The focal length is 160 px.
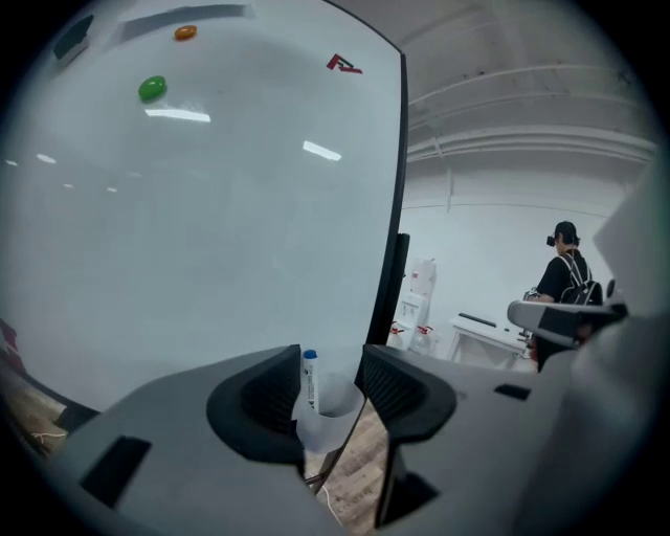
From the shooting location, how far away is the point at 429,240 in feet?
6.827

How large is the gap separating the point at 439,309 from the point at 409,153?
7.389 ft

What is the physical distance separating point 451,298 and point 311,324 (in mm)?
2233

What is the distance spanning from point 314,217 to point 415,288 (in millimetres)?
2193

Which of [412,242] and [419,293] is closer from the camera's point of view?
[419,293]

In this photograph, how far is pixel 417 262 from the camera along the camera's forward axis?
2046mm

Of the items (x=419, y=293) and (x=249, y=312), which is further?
(x=419, y=293)

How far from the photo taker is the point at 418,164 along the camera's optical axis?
230.6 cm

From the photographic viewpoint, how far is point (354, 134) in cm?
17.6

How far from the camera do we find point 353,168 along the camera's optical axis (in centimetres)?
18.2

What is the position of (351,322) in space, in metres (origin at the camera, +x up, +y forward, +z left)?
(-0.077, 0.213, -0.024)

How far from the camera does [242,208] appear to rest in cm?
12.8

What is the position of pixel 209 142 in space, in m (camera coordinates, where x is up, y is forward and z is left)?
(0.115, 0.099, 0.114)

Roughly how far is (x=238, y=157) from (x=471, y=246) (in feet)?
7.806

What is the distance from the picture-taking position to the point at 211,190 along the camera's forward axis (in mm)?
111

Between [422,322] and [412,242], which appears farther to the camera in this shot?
[412,242]

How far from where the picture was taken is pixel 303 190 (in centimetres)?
15.5

